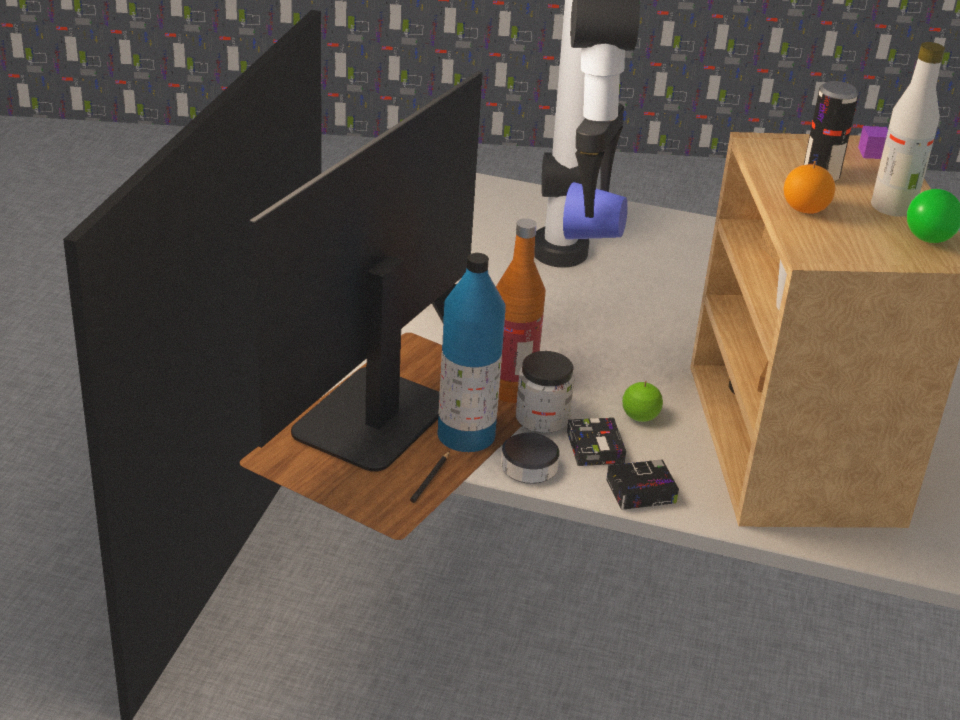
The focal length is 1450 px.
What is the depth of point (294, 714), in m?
2.673
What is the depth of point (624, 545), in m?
3.110
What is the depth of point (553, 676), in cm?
278.8
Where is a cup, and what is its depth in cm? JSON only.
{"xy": [602, 219], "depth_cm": 211.8}
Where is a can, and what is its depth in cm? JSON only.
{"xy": [530, 458], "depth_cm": 211.4}
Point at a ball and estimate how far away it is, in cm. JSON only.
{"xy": [934, 215], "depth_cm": 186.2}
